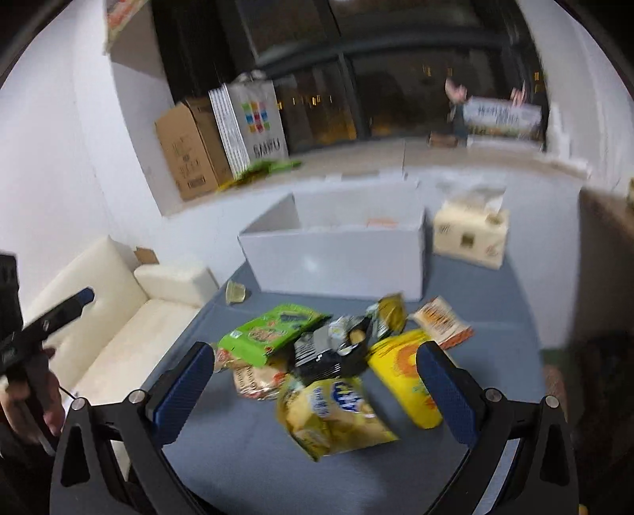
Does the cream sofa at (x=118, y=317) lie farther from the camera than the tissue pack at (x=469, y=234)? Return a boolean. true
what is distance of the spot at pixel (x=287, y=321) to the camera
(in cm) In camera coordinates, the spot at pixel (x=287, y=321) has a depth of 31.5 centimetres.
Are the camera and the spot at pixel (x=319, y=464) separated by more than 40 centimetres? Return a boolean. false
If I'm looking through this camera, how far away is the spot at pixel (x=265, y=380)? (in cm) Measured from the camera, the spot at pixel (x=265, y=380) is 26.4 centimetres away.
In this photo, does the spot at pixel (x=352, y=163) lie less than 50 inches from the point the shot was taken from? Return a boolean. true
